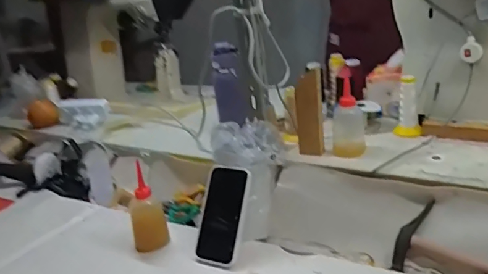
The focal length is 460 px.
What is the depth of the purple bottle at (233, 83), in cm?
107.7
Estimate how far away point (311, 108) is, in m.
0.88
